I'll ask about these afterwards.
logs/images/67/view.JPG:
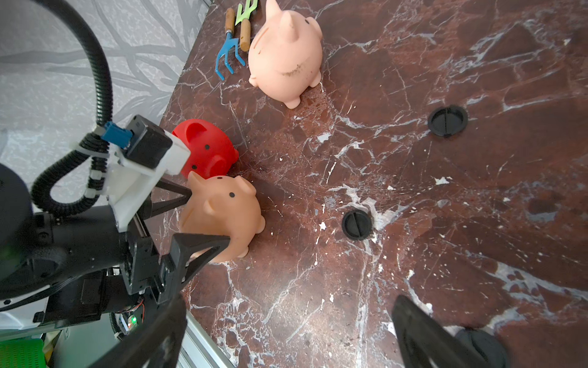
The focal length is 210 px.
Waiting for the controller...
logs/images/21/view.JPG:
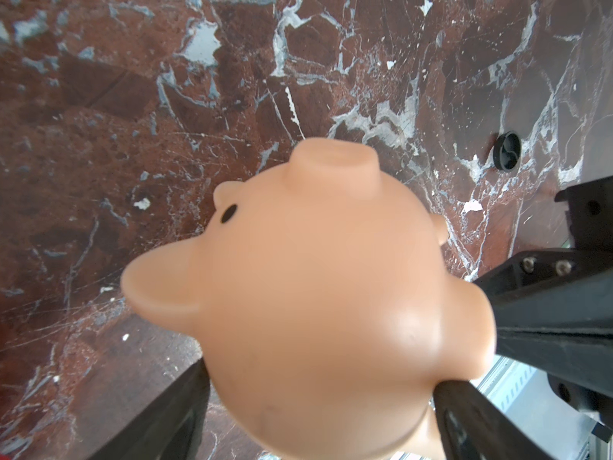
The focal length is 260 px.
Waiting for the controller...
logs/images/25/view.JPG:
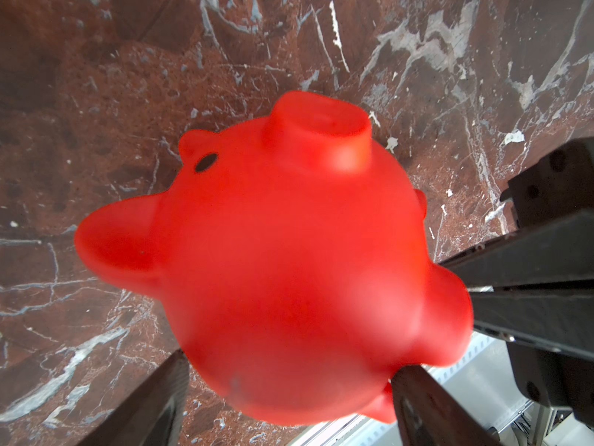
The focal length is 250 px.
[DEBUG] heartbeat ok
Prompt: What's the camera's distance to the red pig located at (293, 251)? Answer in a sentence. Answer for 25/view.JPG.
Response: It's roughly 6.2 cm from the lens.

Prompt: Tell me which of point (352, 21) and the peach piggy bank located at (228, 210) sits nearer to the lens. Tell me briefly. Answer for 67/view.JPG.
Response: Going with the peach piggy bank located at (228, 210).

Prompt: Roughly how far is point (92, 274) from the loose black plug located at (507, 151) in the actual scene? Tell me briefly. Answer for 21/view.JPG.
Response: Roughly 32.7 cm in a straight line.

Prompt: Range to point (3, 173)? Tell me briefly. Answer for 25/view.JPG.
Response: Maybe 10.1 cm.

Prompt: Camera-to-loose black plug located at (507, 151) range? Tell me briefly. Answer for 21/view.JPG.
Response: Depth: 23.8 cm.

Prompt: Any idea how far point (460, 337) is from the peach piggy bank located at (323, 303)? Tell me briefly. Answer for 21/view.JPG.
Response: Looks like 4.2 cm.

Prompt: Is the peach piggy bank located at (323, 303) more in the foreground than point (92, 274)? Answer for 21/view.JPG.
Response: Yep

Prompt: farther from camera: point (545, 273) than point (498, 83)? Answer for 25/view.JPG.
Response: Nope

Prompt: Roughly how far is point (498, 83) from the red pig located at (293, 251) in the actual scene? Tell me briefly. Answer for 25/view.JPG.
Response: Somewhere around 22.3 cm.

